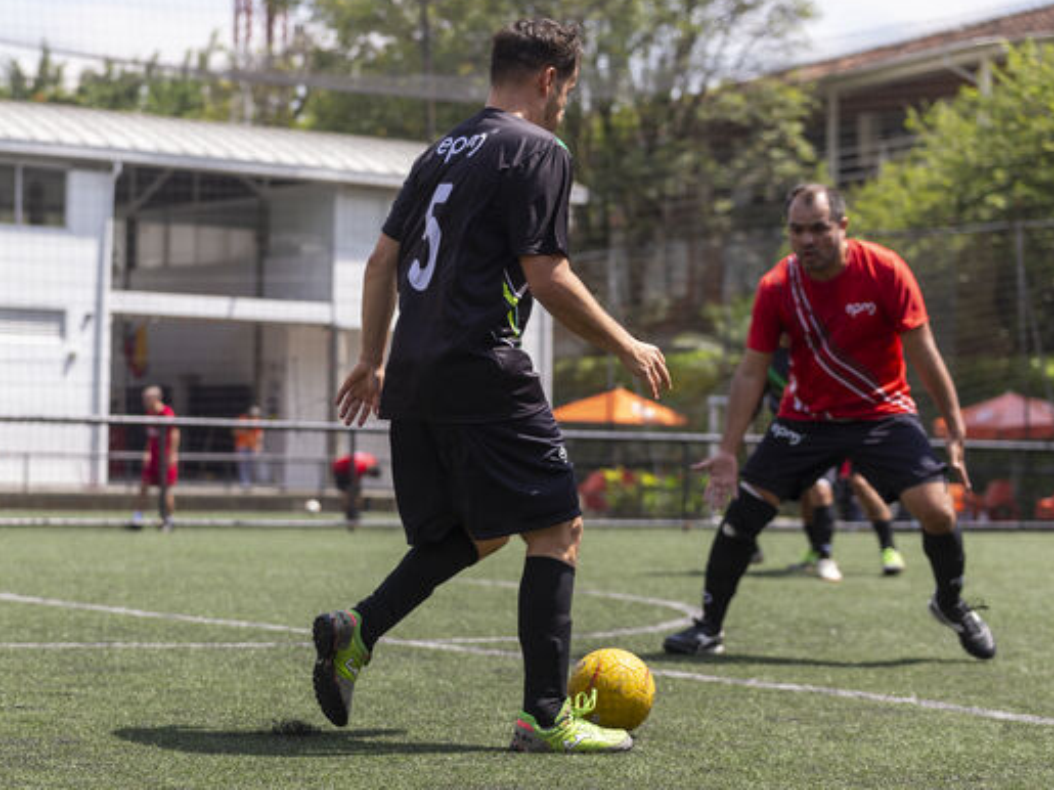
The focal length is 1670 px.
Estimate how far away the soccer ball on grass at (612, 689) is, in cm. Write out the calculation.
Opposite edges: (568, 689), (656, 689)
Actual span ≈ 24.6 cm
Span in pixels = 656 − 568 = 88 px
Distance from the camera = focal length × actual span ÷ span in pixels = 1670 × 24.6 ÷ 88 = 466.8 cm
